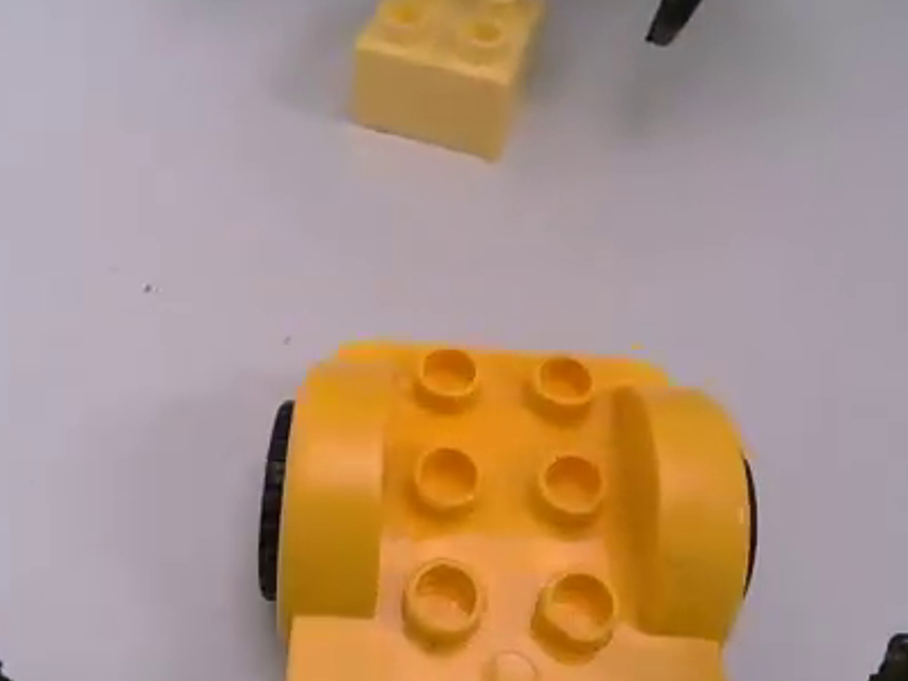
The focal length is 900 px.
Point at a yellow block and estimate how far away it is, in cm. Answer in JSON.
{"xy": [447, 58], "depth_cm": 17.1}
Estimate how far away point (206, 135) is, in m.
0.181
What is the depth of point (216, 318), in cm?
15.4
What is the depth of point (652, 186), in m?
0.184
